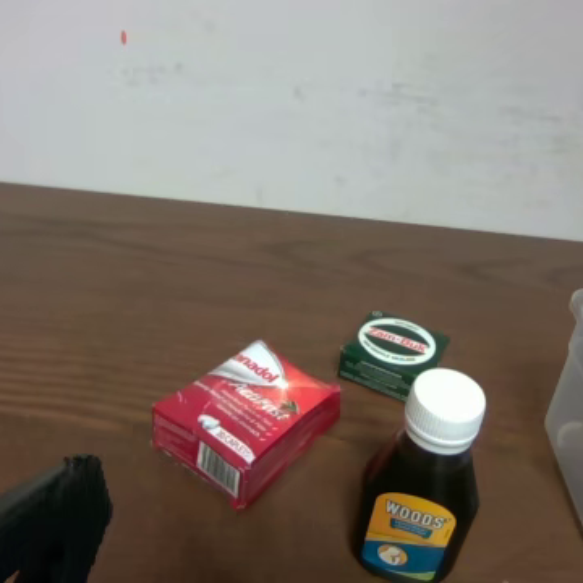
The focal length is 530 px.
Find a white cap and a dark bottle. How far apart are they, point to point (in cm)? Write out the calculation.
White cap: pixel (446, 404), depth ≈ 20.4 cm
Dark bottle: pixel (417, 509), depth ≈ 22.2 cm
Gap in the image plane ≈ 4.9 cm
Depth gap = 22.2 - 20.4 = 1.8 cm
Straight-line distance = sqrt(gap in the image plane^2 + depth gap^2) = sqrt(4.9^2 + 1.8^2) = 5.2 cm
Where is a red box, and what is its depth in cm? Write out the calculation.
Position in the image: (237, 423)
Edge pixels: (190, 465), (293, 367)
Size in pixels = sqrt((293 - 190)^2 + (465 - 367)^2) = 142 px
Actual size ≈ 8.1 cm
Depth = focal length * actual size / size in pixels = 530 * 8.1 / 142 = 30.2 cm
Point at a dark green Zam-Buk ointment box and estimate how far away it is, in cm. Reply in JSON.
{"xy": [395, 348], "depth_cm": 37.1}
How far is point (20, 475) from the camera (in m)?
0.28
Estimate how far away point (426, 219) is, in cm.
62.2
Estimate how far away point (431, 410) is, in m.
0.20
